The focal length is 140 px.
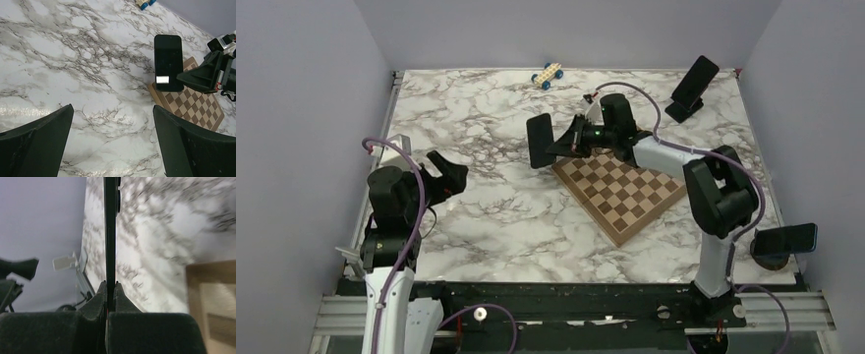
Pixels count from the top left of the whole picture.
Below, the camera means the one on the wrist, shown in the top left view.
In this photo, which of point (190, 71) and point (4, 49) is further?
point (190, 71)

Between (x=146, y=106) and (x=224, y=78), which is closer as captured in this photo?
(x=224, y=78)

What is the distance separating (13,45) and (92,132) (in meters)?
0.25

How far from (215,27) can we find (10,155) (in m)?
0.94

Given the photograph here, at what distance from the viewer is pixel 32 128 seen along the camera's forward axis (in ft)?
0.28

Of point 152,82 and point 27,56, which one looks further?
point 152,82

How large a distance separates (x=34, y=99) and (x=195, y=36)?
734mm

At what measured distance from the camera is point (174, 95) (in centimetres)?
47.4

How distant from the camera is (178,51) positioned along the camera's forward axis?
36.1cm

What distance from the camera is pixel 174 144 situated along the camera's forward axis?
96 millimetres

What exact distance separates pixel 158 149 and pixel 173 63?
24.8 cm

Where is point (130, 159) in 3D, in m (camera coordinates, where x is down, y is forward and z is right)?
(0.178, 0.367, 0.028)

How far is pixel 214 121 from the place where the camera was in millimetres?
554

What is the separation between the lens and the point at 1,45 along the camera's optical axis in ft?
0.95

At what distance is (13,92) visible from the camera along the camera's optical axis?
0.920ft

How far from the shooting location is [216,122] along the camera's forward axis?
558 mm

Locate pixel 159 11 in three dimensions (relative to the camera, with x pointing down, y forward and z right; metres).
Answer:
(-0.330, 0.597, 0.168)
